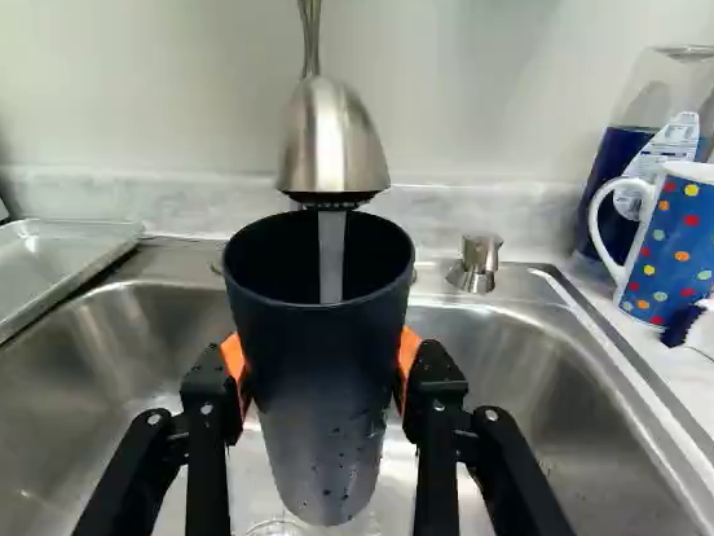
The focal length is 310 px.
[request] If something were placed exactly halfway between the dotted mug at [671, 268] and the faucet at [472, 271], would it appear to the right of the dotted mug at [671, 268]?
[reply] No
[request] If you average the pixel positions of the faucet at [472, 271] and the dotted mug at [671, 268], is the result to the right or left of the faucet at [472, 271]?
[reply] Right
[request] Which of the dotted mug at [671, 268] or the dark cup at [321, 359] sits with a smaller gap to the image's upper border?
[reply] The dotted mug
[request] Sorting the dark cup at [321, 359] and the dotted mug at [671, 268] by pixel row counted from the top, smallest first, which ends up first in the list: the dark cup at [321, 359] or the dotted mug at [671, 268]?
[reply] The dotted mug
